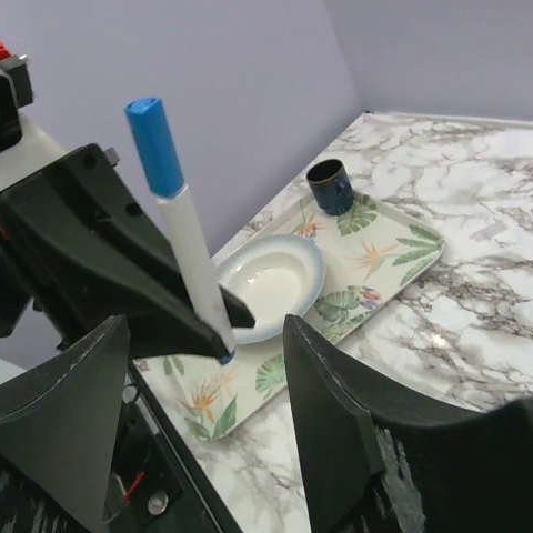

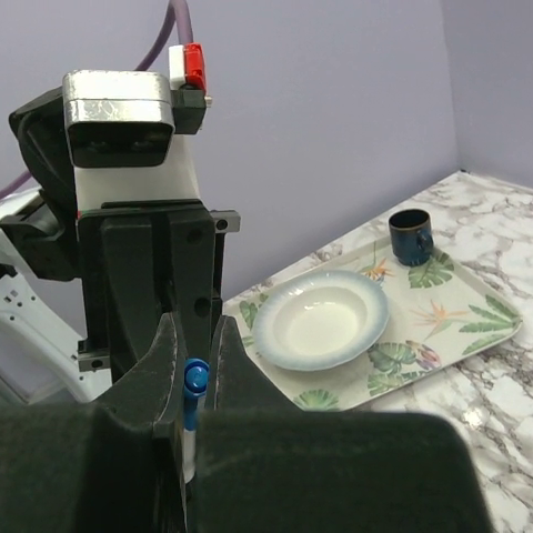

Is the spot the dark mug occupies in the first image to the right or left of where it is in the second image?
Left.
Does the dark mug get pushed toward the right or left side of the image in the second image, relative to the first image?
Right.
